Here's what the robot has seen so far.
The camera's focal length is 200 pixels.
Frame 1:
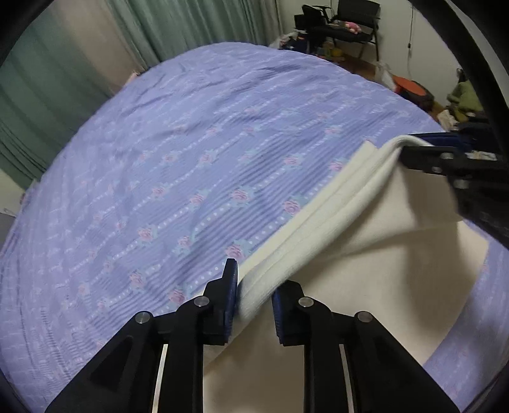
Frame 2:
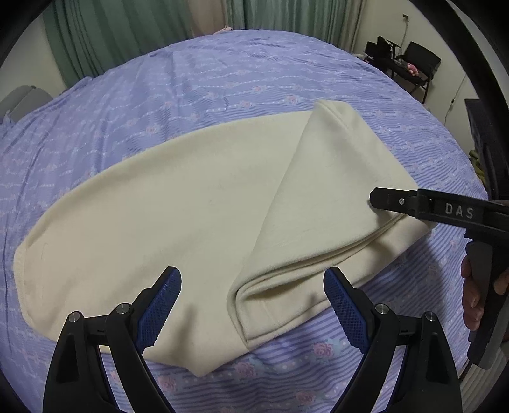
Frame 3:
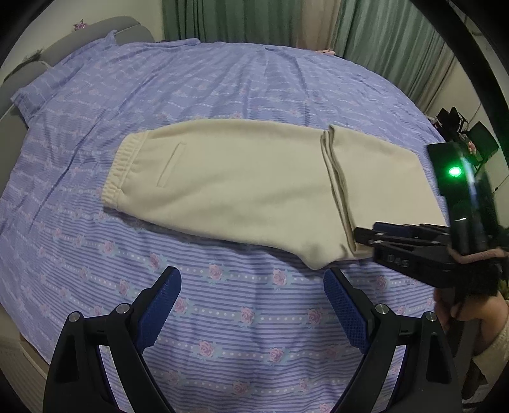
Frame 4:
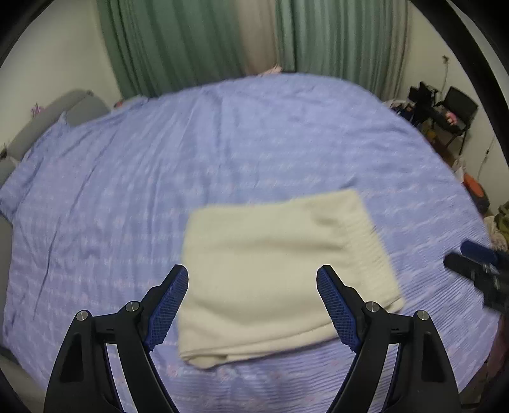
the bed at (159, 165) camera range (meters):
0.488
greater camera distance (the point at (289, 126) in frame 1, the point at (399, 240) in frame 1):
point at (289, 126) in frame 1
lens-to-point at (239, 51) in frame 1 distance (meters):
0.569
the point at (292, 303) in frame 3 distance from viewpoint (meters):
0.223
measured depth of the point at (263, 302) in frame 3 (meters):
0.225
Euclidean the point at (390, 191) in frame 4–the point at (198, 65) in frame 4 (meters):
2.045
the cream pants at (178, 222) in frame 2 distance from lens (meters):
0.197
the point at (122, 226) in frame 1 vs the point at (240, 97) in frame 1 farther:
point at (240, 97) in frame 1
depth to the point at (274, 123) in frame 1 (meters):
0.296
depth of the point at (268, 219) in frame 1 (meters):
0.223
